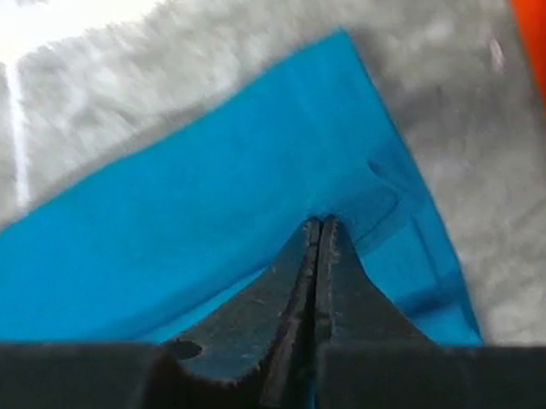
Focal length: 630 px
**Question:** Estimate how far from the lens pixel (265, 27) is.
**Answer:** 19.4 cm

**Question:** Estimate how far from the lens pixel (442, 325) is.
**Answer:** 21.9 cm

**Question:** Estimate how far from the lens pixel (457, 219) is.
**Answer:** 20.9 cm

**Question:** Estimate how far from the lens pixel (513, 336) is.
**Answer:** 22.2 cm

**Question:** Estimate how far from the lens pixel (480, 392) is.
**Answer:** 3.2 cm

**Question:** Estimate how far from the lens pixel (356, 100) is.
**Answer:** 19.5 cm

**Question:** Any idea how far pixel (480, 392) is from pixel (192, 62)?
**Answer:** 18.1 cm

